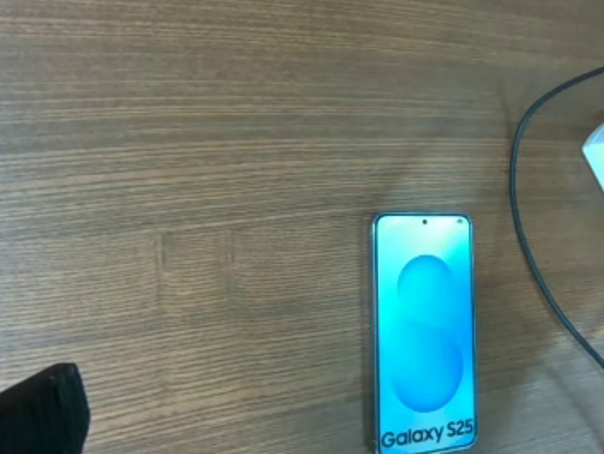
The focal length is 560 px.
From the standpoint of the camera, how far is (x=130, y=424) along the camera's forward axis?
0.292 m

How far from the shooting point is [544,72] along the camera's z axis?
0.389 metres

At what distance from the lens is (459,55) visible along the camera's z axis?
366mm

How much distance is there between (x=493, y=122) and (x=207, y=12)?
20.1 centimetres

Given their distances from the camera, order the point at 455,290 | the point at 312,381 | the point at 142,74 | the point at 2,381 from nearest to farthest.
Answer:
the point at 2,381 < the point at 142,74 < the point at 312,381 < the point at 455,290

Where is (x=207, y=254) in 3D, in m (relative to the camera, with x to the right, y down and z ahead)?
(-0.050, 0.014, 0.308)

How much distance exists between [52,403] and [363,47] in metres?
0.298

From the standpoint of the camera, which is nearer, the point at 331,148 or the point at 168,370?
the point at 168,370

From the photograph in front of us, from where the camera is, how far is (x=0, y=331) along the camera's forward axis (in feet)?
0.905

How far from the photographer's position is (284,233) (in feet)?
1.055

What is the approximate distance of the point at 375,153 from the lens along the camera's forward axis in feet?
1.121

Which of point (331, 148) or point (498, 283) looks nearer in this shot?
point (331, 148)

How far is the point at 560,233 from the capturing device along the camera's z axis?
1.270 feet

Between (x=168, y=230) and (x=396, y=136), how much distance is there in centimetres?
14.9

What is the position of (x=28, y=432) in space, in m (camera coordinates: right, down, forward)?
(-0.039, 0.029, 0.085)

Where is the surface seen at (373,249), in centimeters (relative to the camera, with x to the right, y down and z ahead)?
(4.4, 1.3, 33.3)

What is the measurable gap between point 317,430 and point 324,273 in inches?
3.51

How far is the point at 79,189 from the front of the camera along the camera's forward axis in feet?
0.947

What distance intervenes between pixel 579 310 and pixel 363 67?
23.5 cm

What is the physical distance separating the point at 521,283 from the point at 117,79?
28.4 cm

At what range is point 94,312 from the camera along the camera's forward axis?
28.9cm

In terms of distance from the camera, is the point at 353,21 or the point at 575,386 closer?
the point at 353,21

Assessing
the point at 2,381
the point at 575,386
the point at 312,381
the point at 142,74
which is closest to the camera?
the point at 2,381
